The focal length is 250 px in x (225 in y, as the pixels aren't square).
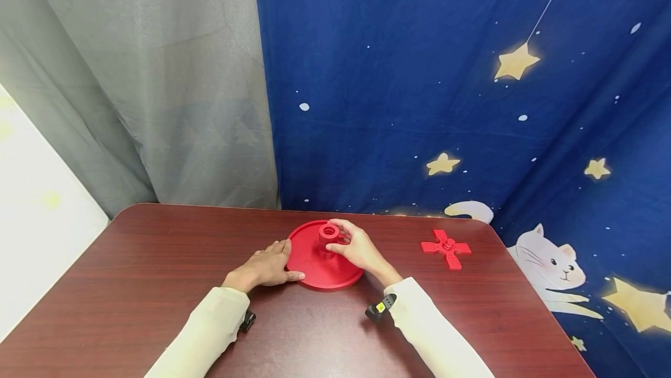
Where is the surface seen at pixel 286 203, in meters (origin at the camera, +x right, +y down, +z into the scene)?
(-0.145, 0.044, 0.654)

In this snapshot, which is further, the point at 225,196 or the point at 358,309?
the point at 225,196

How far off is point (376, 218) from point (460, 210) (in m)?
0.25

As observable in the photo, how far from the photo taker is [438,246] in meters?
0.63

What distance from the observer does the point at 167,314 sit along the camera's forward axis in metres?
0.45

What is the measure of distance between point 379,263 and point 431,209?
34.0cm

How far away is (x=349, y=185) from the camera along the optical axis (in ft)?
2.03

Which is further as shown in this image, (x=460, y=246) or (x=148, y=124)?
(x=460, y=246)

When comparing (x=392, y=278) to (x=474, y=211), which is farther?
(x=474, y=211)

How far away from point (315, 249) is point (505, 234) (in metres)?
0.54

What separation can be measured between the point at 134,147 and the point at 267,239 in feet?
1.36

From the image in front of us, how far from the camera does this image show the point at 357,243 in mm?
467

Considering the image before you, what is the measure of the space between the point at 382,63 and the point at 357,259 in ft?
1.25

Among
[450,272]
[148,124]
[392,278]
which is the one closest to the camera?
[392,278]

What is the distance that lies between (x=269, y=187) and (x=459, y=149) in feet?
1.49

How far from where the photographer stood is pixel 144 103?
46.1 centimetres

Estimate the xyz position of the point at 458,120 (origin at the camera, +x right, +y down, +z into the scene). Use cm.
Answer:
(23.5, -15.1, 49.8)

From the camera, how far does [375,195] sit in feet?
2.13

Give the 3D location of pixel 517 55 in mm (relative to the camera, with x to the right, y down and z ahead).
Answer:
(301, -251, 423)

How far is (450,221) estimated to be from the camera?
736mm

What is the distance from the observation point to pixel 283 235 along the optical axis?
0.60m

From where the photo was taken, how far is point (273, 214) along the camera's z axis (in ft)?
2.15

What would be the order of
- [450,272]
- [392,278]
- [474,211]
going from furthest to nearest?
[474,211] > [450,272] > [392,278]
